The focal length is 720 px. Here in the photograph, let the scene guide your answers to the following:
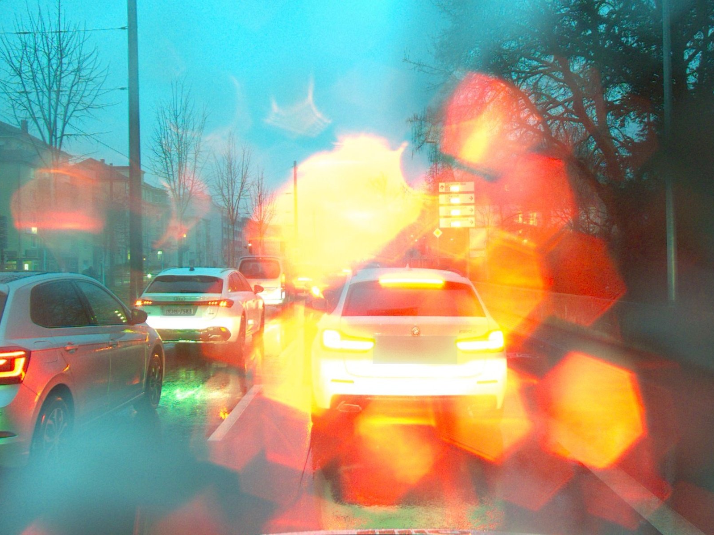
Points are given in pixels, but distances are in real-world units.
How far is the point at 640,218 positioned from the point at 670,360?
5.74 metres

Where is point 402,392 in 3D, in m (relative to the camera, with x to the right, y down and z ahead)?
(0.38, 1.00, 6.03)

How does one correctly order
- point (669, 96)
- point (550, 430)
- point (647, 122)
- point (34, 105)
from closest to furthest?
point (550, 430) → point (669, 96) → point (34, 105) → point (647, 122)

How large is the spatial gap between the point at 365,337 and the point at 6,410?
2.78 meters

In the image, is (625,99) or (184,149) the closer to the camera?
(625,99)

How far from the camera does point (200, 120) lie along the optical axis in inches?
925

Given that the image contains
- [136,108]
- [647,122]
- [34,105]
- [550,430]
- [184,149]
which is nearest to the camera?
[550,430]

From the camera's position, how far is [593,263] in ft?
61.7

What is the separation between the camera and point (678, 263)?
1395cm

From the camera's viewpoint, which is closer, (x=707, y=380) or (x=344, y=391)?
(x=344, y=391)

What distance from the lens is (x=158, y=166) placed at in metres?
24.0

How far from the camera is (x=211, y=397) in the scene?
11.9m

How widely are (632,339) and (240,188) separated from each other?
24.7 m

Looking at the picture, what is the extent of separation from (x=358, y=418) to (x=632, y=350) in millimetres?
7921

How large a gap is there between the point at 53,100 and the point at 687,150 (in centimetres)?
1252

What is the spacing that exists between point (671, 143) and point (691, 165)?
1045 mm

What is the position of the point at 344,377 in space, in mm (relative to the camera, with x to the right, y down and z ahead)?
(-105, 887, 6104)

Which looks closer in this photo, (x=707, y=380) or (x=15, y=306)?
(x=15, y=306)

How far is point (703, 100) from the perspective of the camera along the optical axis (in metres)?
13.0

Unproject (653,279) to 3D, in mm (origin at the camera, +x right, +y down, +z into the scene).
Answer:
(6212, 243, 14925)

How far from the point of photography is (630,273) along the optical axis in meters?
16.6

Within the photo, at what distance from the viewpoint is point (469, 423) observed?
6.04 meters

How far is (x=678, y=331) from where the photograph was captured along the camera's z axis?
34.6 feet
